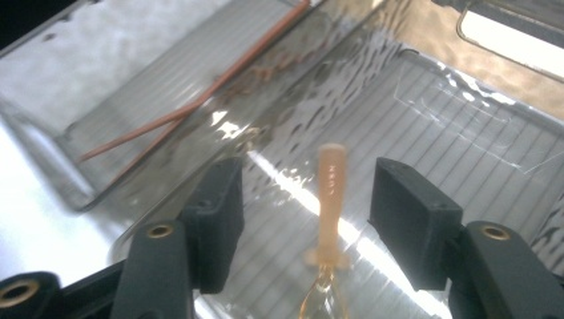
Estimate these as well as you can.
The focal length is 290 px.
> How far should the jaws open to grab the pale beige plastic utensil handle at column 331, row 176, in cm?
around 1.5 centimetres
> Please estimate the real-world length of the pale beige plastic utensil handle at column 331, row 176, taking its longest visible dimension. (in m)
around 0.077 metres
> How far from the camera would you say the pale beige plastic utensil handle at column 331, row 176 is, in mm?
around 190 millimetres
